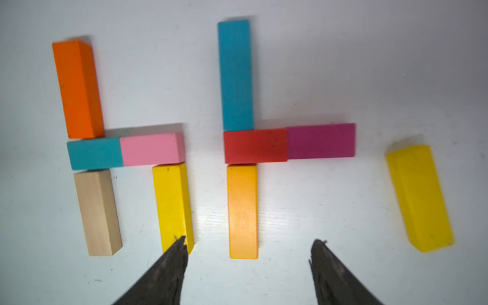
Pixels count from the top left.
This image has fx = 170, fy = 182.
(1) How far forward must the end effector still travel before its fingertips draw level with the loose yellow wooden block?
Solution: About 5.7 cm
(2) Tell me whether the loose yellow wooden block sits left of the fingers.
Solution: No
